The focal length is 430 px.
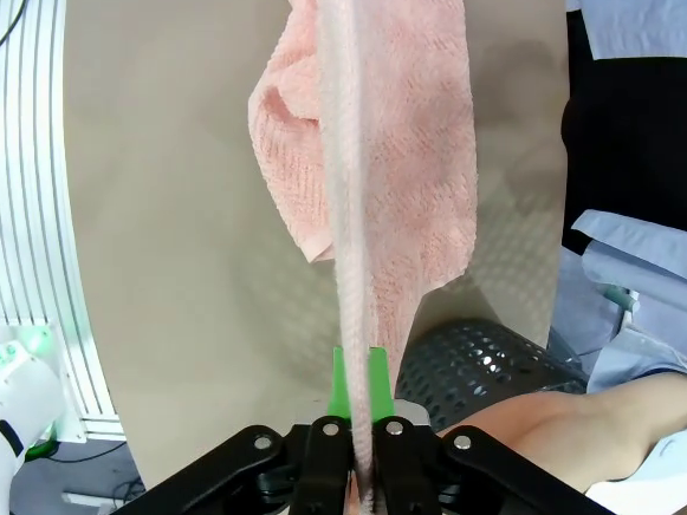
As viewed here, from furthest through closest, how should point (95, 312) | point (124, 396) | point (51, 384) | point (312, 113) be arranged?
point (51, 384)
point (124, 396)
point (95, 312)
point (312, 113)

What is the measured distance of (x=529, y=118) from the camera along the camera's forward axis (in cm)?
46.1

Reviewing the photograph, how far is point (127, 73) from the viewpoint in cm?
38.4

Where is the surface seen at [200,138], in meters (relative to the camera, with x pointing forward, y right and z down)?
(0.416, -0.148, -0.123)

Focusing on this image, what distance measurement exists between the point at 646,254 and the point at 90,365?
80.7 centimetres

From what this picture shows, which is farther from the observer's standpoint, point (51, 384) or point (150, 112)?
point (51, 384)

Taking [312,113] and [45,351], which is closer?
[312,113]

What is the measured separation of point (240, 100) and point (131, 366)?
1.111ft

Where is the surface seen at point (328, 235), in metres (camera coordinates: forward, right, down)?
(0.441, -0.016, -0.023)

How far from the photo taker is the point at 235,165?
0.429 metres

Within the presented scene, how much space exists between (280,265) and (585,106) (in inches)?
16.24

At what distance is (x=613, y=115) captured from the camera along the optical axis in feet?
1.332

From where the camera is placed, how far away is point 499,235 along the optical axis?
1.628 feet

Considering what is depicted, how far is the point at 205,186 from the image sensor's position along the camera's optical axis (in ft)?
1.412

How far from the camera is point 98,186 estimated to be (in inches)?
16.17

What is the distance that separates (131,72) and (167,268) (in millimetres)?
218

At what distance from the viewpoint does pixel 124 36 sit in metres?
0.371

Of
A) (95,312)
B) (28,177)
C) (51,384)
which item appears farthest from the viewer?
(51,384)

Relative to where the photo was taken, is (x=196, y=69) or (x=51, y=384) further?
(x=51, y=384)

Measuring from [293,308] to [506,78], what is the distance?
1.196ft

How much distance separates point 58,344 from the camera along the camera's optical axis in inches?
23.47

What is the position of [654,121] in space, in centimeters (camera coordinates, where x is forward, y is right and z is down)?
(35.3, 33.0, -14.5)

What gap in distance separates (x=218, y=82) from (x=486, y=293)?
0.398 metres
